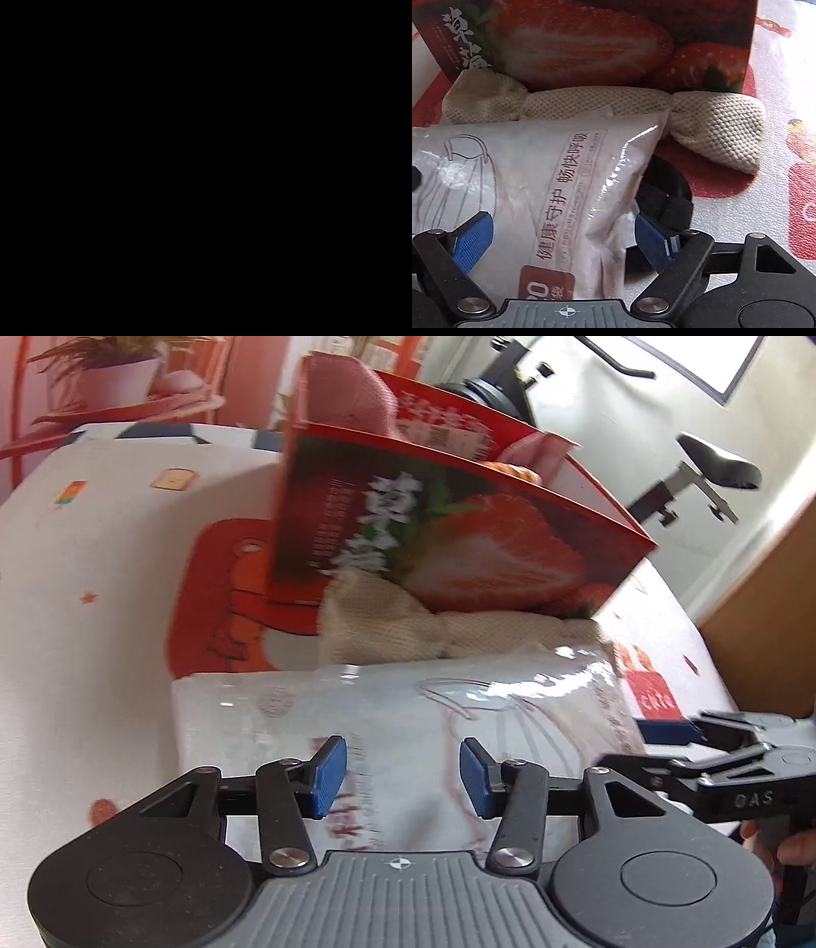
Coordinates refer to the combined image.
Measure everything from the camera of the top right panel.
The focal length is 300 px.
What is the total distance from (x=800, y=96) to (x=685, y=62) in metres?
0.133

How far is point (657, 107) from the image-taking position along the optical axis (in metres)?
0.228

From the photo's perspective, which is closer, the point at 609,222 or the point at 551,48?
the point at 609,222

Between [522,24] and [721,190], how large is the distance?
7.82 inches

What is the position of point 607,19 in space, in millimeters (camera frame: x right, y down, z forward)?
(-2, -102, 199)

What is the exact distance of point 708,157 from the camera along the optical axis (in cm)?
21.8

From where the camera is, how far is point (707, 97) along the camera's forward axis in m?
0.218

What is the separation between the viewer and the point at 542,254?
0.435ft

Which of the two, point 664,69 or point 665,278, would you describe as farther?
point 664,69

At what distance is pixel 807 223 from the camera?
7.40 inches

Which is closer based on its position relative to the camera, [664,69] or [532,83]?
[664,69]

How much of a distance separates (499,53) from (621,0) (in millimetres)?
127

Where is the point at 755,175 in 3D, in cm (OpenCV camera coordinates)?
(11.0, 1.0, 21.6)

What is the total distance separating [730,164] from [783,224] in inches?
2.38

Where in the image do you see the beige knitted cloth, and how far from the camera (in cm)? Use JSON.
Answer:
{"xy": [713, 121], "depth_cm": 21.2}

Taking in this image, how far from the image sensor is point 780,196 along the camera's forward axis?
0.668 ft

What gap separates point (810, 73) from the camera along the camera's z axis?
0.266m

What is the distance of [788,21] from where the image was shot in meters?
0.320
